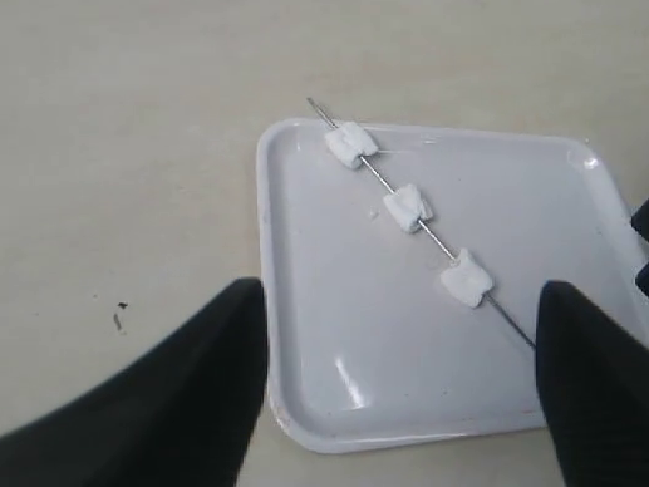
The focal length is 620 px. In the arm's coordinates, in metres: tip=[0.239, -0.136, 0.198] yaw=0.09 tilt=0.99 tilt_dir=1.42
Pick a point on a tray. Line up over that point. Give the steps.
Tray: pixel (377, 388)
Going straight down, the gripper lands at: (239, 468)
Error right in the image ≈ 0.063 m
Error up in the image ≈ 0.039 m
Image right, in the arm's axes = (cos(yaw), sin(yaw)) = (cos(0.09), sin(0.09)) = (0.996, 0.090)
Image up, in the arm's axes = (-sin(yaw), cos(yaw)) = (-0.090, 0.996)
Move = error right × image right + error up × image up = 0.063 × (0.996, 0.090) + 0.039 × (-0.090, 0.996) = (0.059, 0.045) m
Goal = tip + move = (0.239, -0.136) + (0.059, 0.045) = (0.298, -0.091) m
Distance to move = √(0.059² + 0.045²) = 0.074 m
Lined up to begin with (within 0.02 m)? 0.074 ≥ 0.02, so no
